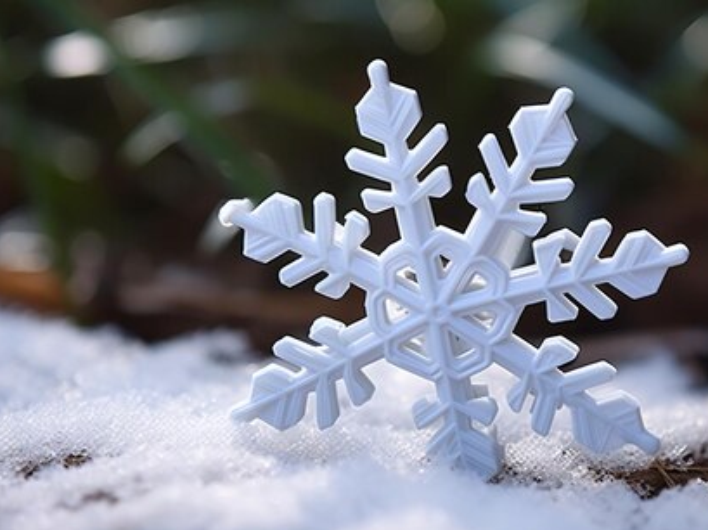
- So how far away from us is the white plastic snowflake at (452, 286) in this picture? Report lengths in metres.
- 0.304 m
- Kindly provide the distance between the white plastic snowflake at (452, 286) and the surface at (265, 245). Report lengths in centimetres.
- 3.4 cm
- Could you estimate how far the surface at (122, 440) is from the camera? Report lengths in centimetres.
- 30.9 cm
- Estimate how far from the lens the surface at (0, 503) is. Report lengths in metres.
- 0.290 m
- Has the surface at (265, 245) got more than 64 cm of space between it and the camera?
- nope
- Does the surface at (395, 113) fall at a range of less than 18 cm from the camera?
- nope
